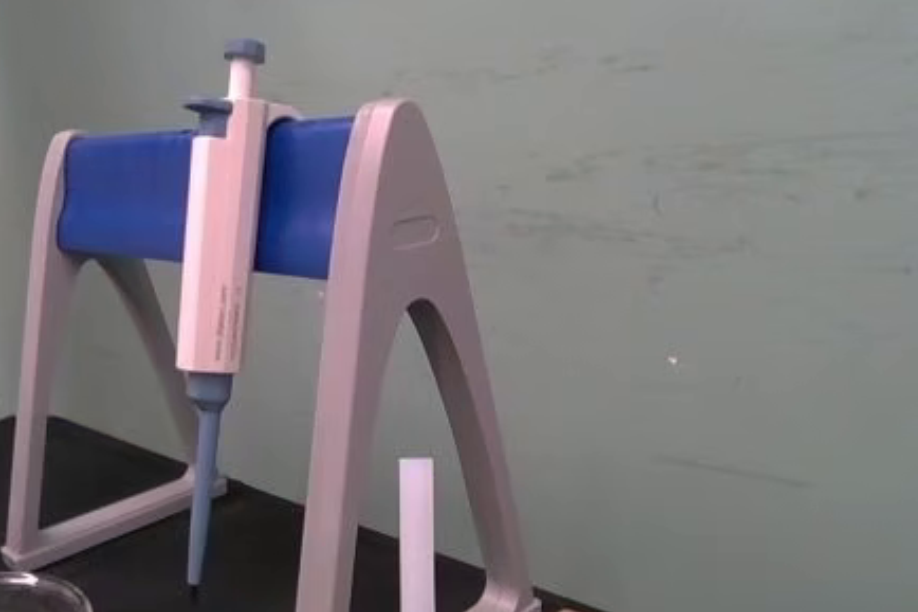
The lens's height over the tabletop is 0.271 metres.
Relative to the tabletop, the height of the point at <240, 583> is 0.000 metres.
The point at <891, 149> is 0.215 metres above the tabletop.
